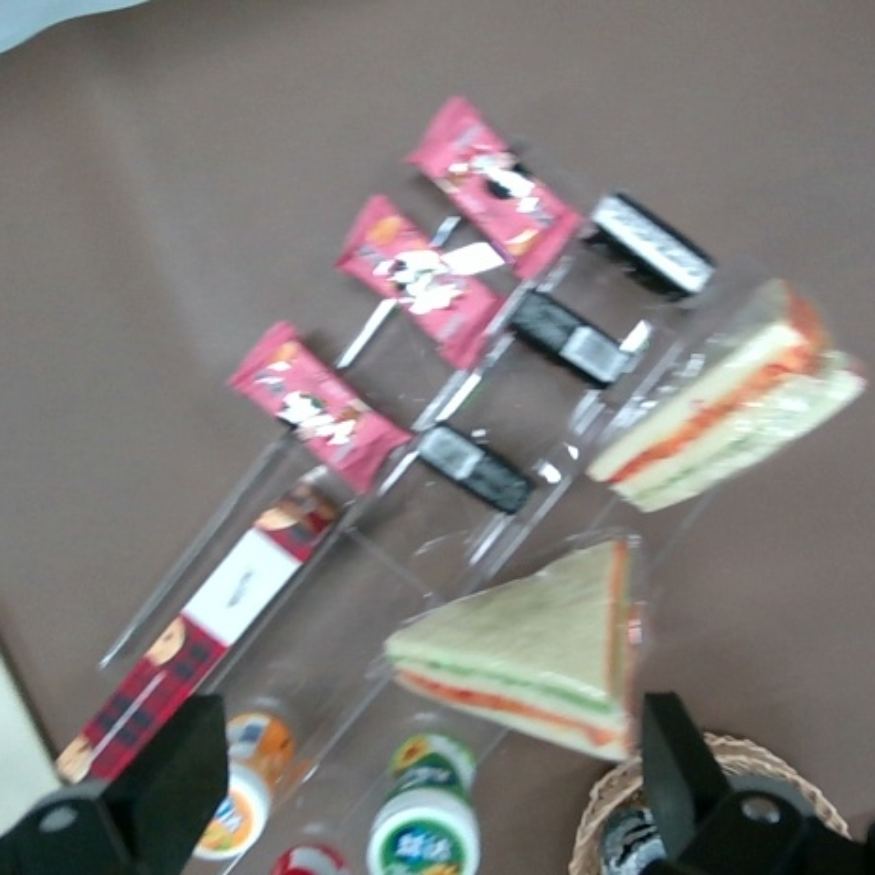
Prompt: After a quarter turn counterclockwise, is the sandwich above or below the twin?
Response: Below.

Prompt: Approaching the twin to sweep it over to the sandwich: come at it from the right or left, in camera terms?
Response: Right.

Prompt: Sweeping upward from the bottom border of the picture, would the sandwich be reached after the twin?
Response: No.

